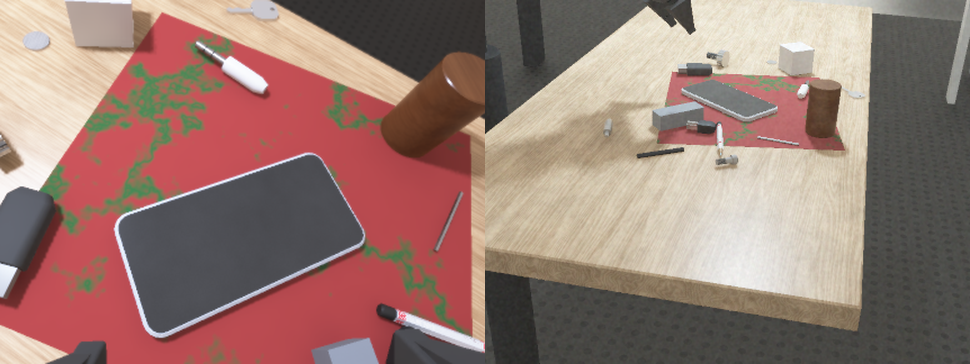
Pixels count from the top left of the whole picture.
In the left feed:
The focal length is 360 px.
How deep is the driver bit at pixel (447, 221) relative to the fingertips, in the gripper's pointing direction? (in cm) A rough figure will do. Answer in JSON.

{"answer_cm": 15}

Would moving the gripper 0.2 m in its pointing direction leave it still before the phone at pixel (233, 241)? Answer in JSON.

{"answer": false}

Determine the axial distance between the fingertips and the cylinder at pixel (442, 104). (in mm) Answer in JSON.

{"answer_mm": 133}

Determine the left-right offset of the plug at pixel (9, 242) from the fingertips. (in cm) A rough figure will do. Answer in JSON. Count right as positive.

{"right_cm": -12}

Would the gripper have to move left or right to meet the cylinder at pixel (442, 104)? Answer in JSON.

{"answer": "right"}

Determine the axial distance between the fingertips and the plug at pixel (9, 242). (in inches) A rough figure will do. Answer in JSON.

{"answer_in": 4}

